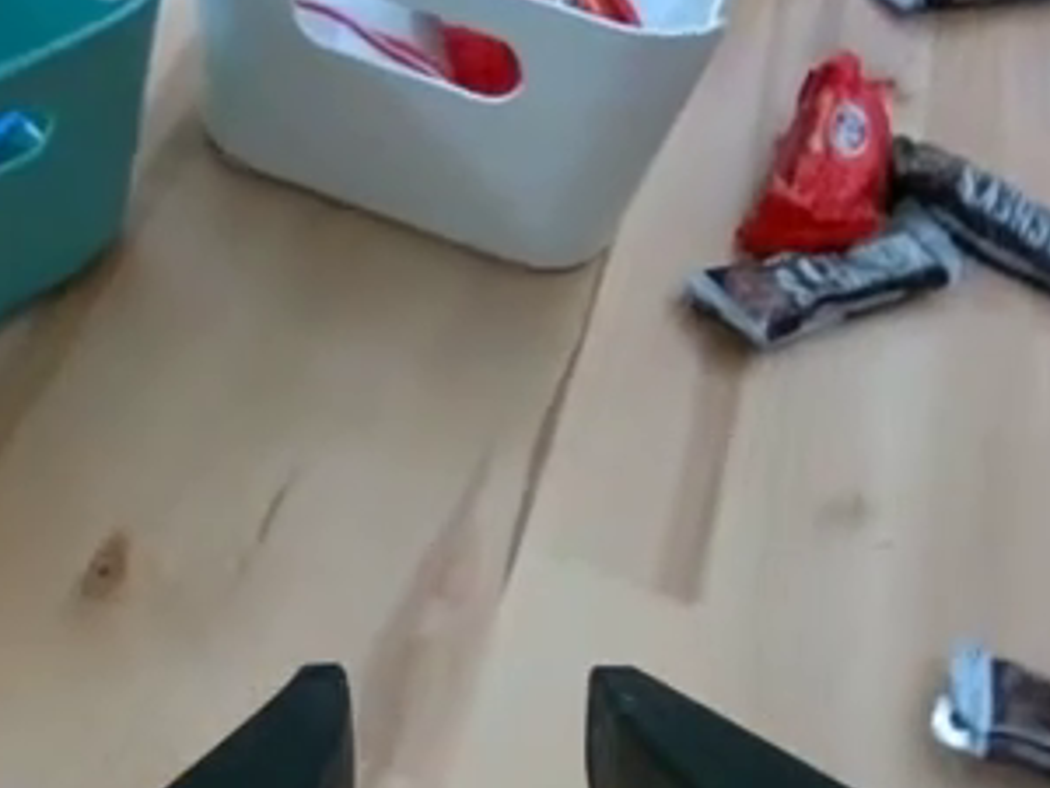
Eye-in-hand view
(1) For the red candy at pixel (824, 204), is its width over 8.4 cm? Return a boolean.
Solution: False
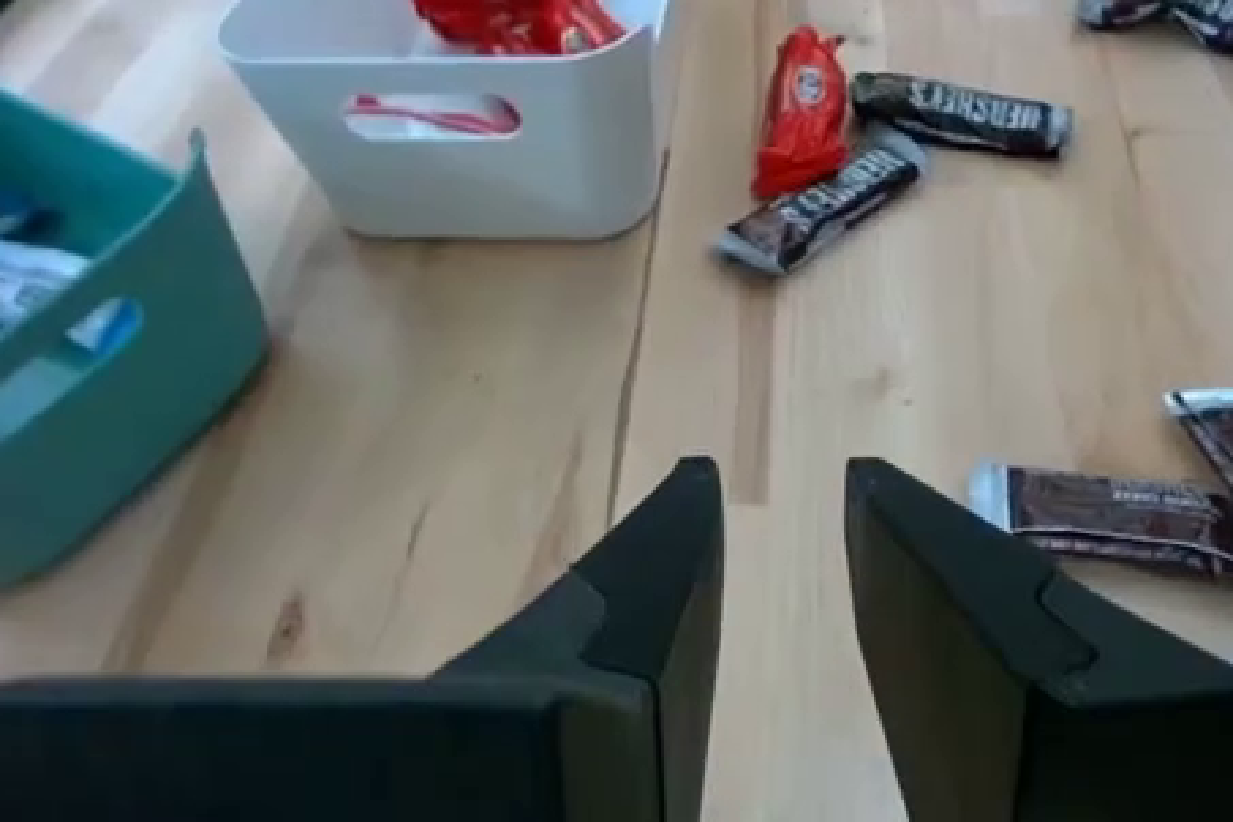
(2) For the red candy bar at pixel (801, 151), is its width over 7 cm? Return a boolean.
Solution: False
